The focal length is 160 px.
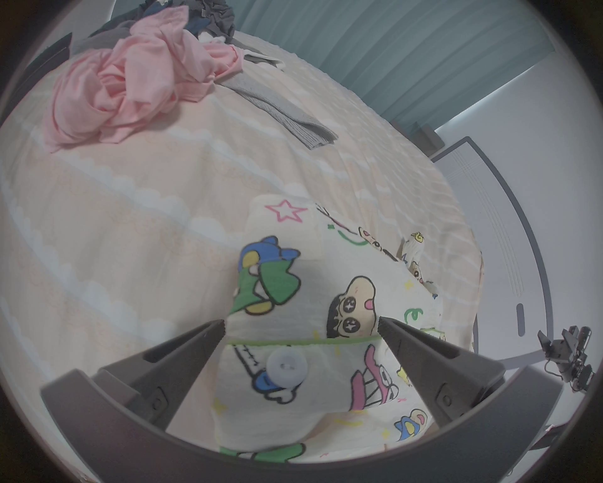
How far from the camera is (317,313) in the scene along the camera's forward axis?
0.079m

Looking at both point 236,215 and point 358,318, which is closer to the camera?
point 358,318

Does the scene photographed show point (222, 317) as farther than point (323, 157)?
No

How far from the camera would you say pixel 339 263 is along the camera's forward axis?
0.323ft

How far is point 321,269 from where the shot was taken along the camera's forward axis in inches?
3.61

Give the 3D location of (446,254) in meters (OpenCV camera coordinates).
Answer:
(0.460, 0.042, 0.408)

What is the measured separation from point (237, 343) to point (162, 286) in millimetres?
67

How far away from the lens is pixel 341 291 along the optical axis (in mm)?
92

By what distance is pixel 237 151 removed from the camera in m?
0.147

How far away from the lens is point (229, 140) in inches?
5.75

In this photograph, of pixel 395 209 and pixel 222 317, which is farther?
pixel 395 209

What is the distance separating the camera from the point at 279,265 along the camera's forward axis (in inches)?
3.39

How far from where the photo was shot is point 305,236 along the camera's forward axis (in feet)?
0.326

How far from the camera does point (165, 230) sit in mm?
92

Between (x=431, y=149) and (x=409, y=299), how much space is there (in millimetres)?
1616

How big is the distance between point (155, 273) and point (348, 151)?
0.319 metres

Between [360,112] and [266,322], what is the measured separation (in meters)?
0.788

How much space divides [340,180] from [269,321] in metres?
0.209

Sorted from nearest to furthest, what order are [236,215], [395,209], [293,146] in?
1. [236,215]
2. [293,146]
3. [395,209]

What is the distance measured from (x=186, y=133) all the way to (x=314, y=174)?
6.02 inches

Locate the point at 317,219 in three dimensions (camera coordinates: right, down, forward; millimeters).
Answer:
(11, -15, 109)

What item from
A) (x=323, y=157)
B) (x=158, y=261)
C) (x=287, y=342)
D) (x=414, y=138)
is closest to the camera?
(x=287, y=342)

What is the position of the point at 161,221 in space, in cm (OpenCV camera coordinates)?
(-9.8, -1.4, 9.2)
